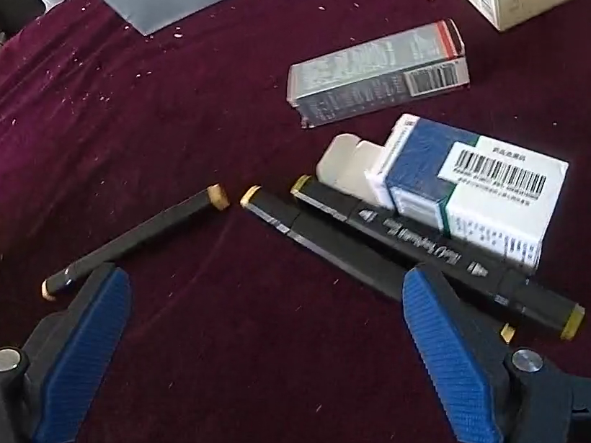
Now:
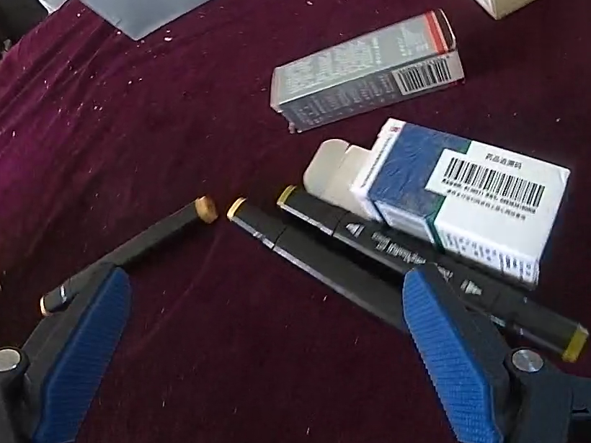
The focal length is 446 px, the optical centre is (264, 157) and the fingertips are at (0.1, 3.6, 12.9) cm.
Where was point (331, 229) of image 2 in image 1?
[344, 215]
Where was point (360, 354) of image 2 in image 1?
[370, 335]
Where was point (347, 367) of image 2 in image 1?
[358, 348]
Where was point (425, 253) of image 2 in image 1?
[434, 237]
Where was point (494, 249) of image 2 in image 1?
[501, 232]
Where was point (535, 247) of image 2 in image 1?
[537, 230]
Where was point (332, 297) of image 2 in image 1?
[344, 279]
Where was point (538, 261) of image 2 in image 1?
[540, 243]
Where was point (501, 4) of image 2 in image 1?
[505, 18]
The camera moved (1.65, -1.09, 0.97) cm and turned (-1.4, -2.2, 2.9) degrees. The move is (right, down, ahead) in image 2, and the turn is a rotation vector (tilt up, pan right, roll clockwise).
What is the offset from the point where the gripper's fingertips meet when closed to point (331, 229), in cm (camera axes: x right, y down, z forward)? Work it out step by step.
In image 1: (344, 215)
Lens distortion: small
With the camera's turn undone = (344, 215) rotated by (1.4, 2.2, -2.9) degrees = (364, 200)
Disparity in x = 364 - 331 = 33 px
Pixels from centre = 364 - 264 = 100 px
Depth = (focal length × move right - pixels from centre × move ahead) / disparity = (446 × 1.65 - 100 × 0.97) / 33 = (735.9 - 97) / 33 = 638.9 / 33 = 19.4 cm
Right of the camera = (x - centre x) × depth / focal length = (331 - 264) × 19.4 / 446 = 2.9 cm
Down from the camera = (y - centre y) × depth / focal length = (229 - 157) × 19.4 / 446 = 3.1 cm
From the fingertips = (right, down, depth) - fingertips = (2.9, 3.1, 19.4) - (0.1, 3.6, 12.9) = (2.8, -0.5, 6.5) cm
Between the fingers? no
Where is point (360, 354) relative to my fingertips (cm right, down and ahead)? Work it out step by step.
In image 1: (370, 335)
Lens distortion: large, but it has little effect on this depth
With the camera's turn undone = (370, 335) rotated by (1.4, 2.2, -2.9) degrees = (396, 318)
Disparity in x = 396 - 360 = 36 px
Pixels from centre = 396 - 264 = 132 px
Depth = (focal length × move right - pixels from centre × move ahead) / disparity = (446 × 1.65 - 132 × 0.97) / 36 = (735.9 - 128.04) / 36 = 607.86 / 36 = 16.9 cm
Right of the camera ≈ 4.0 cm
Down from the camera ≈ 8.2 cm
From the fingertips = (right, down, depth) - fingertips = (4.0, 8.2, 16.9) - (0.1, 3.6, 12.9) = (3.9, 4.6, 4.0) cm
Between the fingers? no
